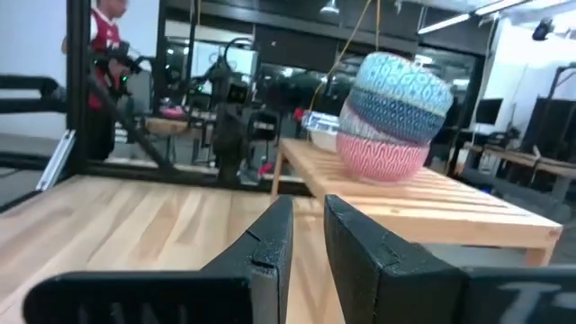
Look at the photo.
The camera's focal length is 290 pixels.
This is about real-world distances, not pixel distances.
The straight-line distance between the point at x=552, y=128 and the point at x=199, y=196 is 164.7 inches.
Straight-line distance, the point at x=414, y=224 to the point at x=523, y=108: 197.1 inches.
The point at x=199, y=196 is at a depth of 27.0 inches.
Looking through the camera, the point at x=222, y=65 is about 25.5 inches away.
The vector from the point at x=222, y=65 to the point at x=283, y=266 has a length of 25.1 inches.
